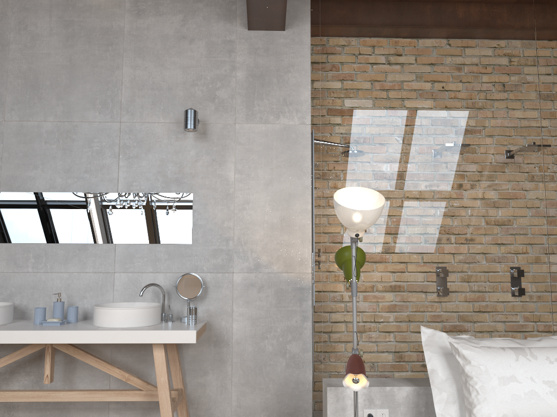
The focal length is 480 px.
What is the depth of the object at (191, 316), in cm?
324.1
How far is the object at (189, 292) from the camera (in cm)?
341.2
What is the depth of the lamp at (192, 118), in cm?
355.7
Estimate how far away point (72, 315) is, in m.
3.277
